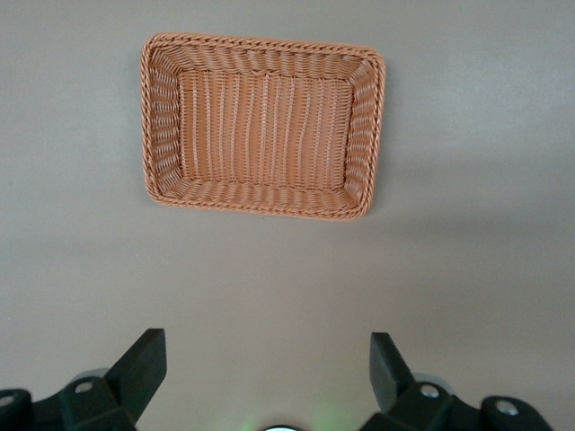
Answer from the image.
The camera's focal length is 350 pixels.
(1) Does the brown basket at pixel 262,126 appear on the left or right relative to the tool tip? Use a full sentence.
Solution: The side of the gripper that the brown basket at pixel 262,126 is on is the left.
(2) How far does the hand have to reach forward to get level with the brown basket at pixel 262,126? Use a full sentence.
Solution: Ignoring sideways offset, the brown basket at pixel 262,126 is ahead of the fingertips along the gripper's pointing direction by 16.0in.
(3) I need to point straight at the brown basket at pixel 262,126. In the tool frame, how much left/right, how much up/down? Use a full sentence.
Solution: The alignment correction needed for the brown basket at pixel 262,126 in the gripper's frame is 1.4in to the left and 6.9in up.
